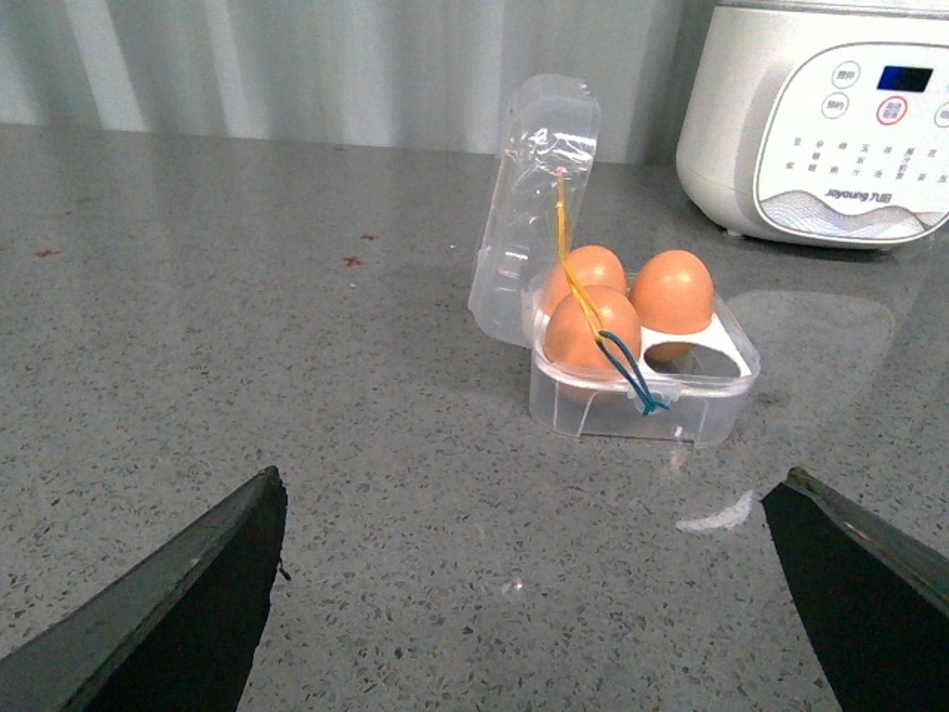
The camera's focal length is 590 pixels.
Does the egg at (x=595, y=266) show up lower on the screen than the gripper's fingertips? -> No.
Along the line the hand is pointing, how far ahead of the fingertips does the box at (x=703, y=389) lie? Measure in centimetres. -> 13.6cm in the pointing direction.
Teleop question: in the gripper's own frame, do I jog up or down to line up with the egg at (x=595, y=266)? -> Move down.
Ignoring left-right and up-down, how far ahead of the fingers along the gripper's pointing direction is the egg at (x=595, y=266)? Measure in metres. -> It's 0.193m.
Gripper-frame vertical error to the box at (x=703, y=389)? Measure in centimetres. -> Go 6.5cm down.
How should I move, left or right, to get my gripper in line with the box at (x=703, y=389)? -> The answer is right.
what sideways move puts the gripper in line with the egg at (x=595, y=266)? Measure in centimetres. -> 5.0cm to the right or so.
